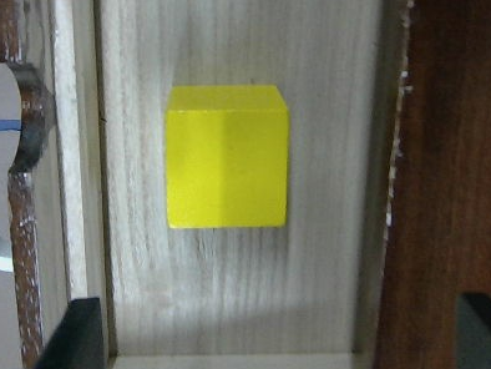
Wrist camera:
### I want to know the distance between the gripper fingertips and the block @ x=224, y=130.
0.081 meters away.

